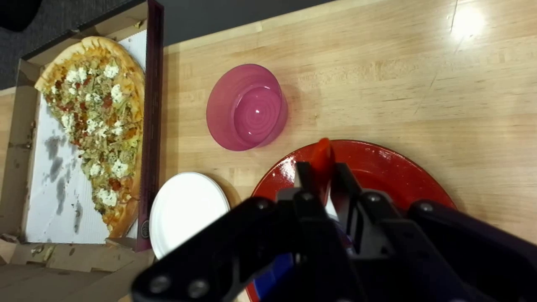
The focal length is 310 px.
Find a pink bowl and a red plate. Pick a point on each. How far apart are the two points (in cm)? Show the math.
Pink bowl: pixel (246, 104), depth: about 45.4 cm
Red plate: pixel (387, 172), depth: about 33.9 cm
Gap across the image: about 18.7 cm
Depth gap = 45.4 - 33.9 = 11.5 cm
Distance = sqrt(gap across the image^2 + depth gap^2) = sqrt(18.7^2 + 11.5^2) = 22.0 cm
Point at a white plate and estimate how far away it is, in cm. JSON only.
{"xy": [191, 204], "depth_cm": 48.0}
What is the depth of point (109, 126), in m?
0.586
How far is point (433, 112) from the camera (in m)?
0.340
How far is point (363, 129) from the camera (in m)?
0.374
